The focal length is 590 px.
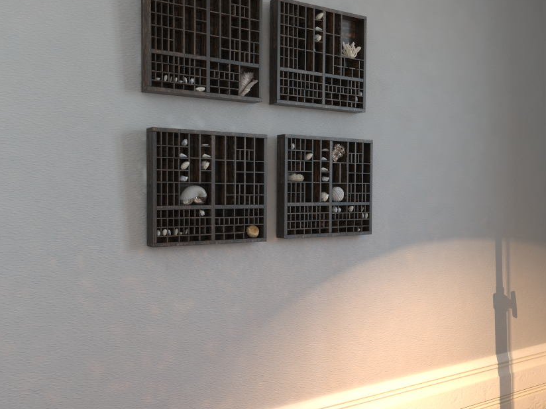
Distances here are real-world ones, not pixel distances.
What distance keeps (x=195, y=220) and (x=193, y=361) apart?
524 millimetres

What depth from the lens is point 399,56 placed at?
9.14ft

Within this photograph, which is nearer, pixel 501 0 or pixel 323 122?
pixel 323 122

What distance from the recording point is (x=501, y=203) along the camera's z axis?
3.18 m

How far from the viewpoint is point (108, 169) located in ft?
6.57

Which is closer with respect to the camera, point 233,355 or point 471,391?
point 233,355

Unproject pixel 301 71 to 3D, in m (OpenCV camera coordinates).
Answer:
(0.12, -0.54, 2.38)

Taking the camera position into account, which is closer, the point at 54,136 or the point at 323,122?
the point at 54,136

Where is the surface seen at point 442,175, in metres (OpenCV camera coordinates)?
(0.85, -0.15, 2.93)

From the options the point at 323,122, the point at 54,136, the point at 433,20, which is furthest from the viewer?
the point at 433,20

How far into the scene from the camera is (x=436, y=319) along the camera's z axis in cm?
288

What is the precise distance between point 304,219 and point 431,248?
2.73 ft

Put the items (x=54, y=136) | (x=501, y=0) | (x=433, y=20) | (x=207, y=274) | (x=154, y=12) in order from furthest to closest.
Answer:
(x=501, y=0), (x=433, y=20), (x=207, y=274), (x=154, y=12), (x=54, y=136)

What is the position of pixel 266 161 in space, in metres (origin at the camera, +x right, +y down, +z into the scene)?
(-0.03, -0.17, 2.27)

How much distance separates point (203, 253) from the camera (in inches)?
86.2

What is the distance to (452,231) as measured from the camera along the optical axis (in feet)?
9.71

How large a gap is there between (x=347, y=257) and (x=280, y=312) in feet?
1.35

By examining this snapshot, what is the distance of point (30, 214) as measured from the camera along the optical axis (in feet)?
6.11

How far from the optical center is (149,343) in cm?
206

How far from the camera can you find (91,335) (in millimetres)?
1954

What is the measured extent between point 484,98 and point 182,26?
1.77m

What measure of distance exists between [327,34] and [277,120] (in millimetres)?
428

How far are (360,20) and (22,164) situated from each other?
154 cm
